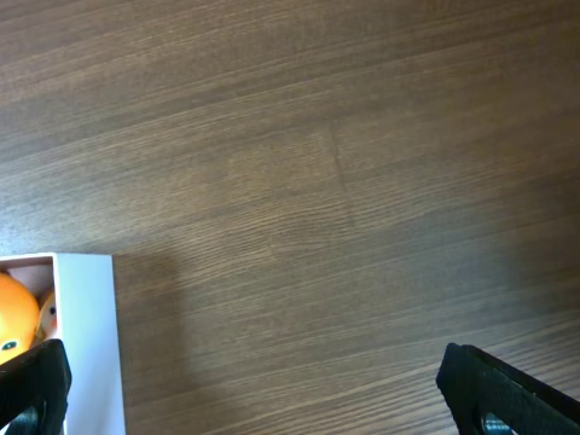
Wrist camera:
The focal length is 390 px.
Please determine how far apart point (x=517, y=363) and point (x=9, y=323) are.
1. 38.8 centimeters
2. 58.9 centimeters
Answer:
1
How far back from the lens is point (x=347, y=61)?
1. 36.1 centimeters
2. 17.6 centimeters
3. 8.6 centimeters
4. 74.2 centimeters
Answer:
1
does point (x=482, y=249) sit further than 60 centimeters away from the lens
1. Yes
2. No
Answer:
2
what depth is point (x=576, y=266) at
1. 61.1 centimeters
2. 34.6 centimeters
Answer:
2
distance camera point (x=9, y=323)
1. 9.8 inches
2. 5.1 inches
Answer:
1
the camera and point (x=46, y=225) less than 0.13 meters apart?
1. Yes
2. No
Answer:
2
